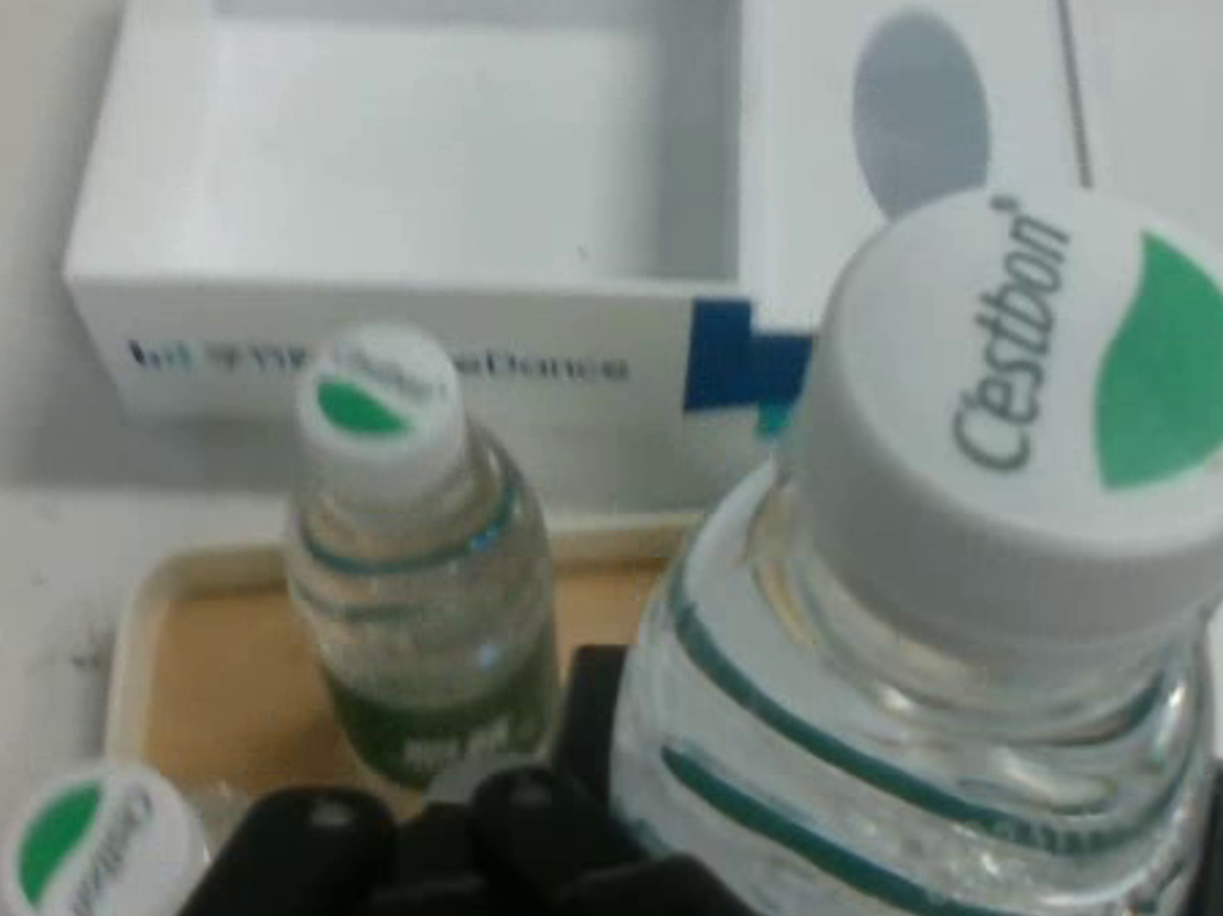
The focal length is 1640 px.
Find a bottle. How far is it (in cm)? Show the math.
Location: (417, 536)
Edge pixels: (294, 598), (539, 508)
Size in pixels = sqrt((539 - 294)^2 + (598 - 508)^2) = 261 px
Actual size: about 5.7 cm
Depth = focal length * actual size / size in pixels = 1640 * 5.7 / 261 = 35.8 cm
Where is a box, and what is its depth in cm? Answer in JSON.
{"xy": [566, 93], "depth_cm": 59.8}
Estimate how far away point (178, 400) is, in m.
0.526
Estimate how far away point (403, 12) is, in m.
0.620
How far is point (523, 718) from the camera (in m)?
0.406
